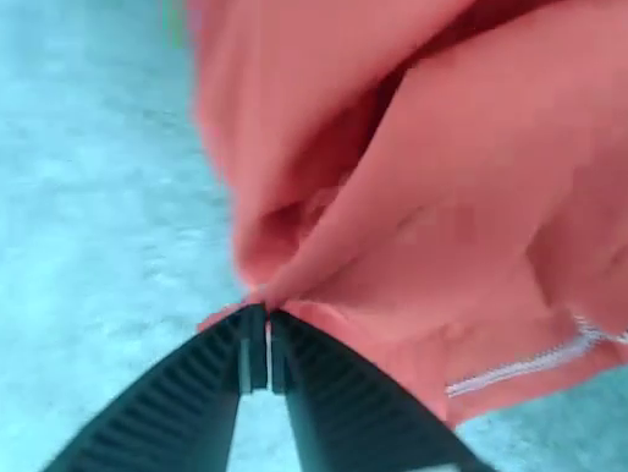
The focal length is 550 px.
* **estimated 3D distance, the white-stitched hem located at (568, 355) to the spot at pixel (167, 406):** 168 mm
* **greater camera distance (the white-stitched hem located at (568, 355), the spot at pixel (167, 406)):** the white-stitched hem located at (568, 355)
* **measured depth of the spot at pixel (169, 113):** 191 mm
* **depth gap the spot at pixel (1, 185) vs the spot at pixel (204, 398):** 104 mm
